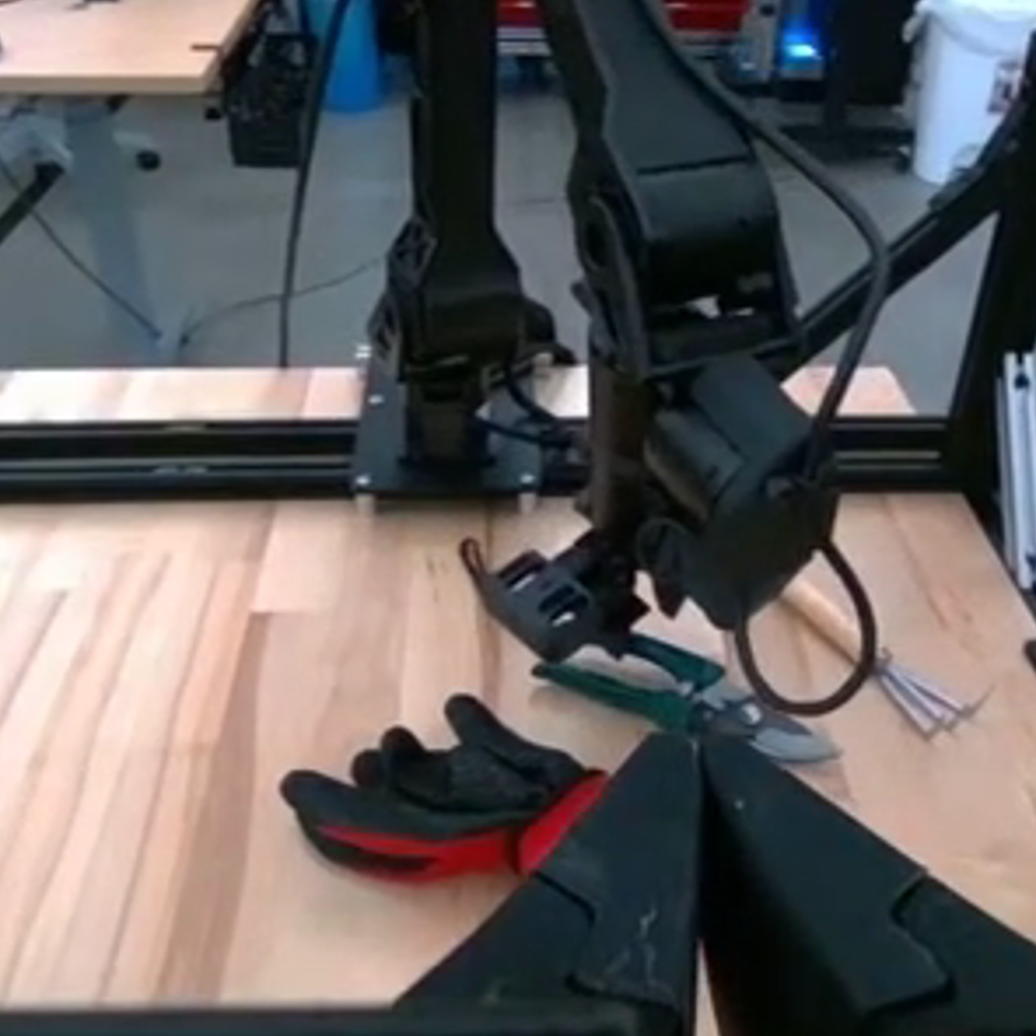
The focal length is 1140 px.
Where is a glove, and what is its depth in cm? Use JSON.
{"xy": [442, 813], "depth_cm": 50.1}
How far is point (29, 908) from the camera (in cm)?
50.5
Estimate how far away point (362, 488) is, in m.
0.746
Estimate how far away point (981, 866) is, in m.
0.547
